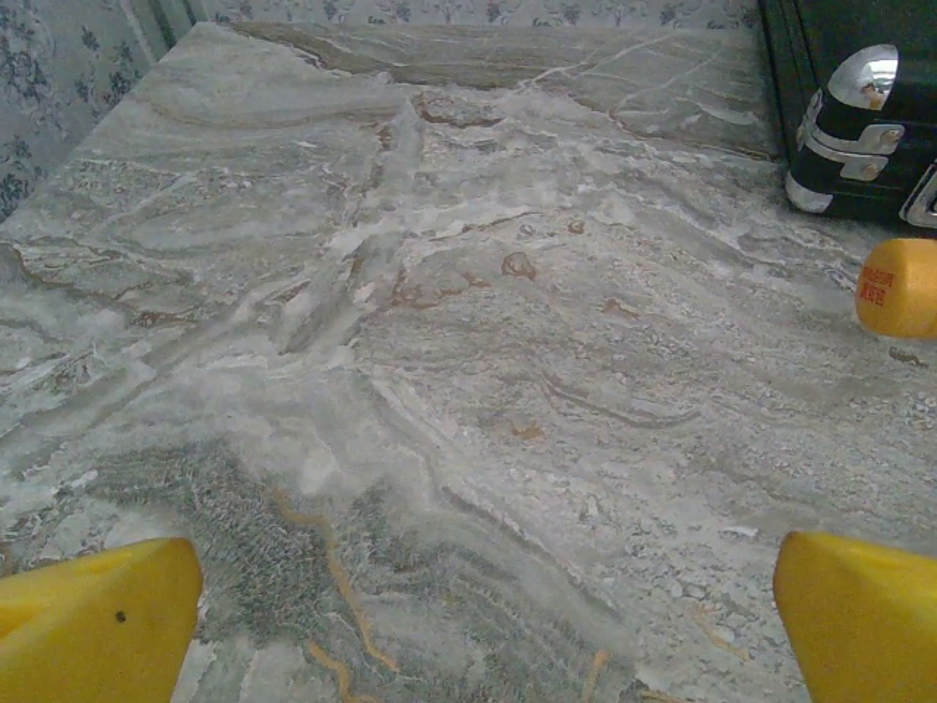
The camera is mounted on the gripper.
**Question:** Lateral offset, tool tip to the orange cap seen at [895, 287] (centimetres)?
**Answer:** Right 12.0 centimetres

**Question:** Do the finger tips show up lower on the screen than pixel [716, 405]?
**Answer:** Yes

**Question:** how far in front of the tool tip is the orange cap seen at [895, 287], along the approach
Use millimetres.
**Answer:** About 91 millimetres

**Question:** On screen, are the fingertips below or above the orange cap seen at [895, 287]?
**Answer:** Below

